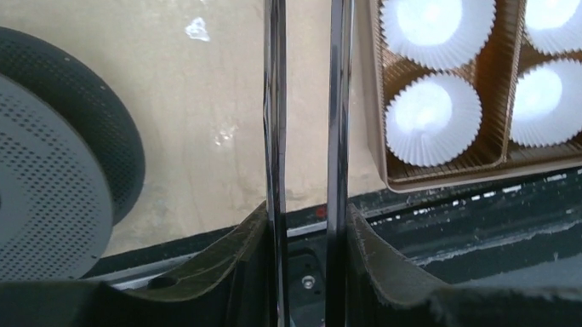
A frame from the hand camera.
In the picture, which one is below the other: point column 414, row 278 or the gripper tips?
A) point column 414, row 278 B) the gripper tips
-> A)
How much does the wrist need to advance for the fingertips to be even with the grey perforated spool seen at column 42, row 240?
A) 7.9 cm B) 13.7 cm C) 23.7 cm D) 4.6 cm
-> D)
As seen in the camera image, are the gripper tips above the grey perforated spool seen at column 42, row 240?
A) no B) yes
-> B)
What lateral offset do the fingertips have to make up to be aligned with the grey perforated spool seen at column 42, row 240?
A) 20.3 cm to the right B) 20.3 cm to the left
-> B)
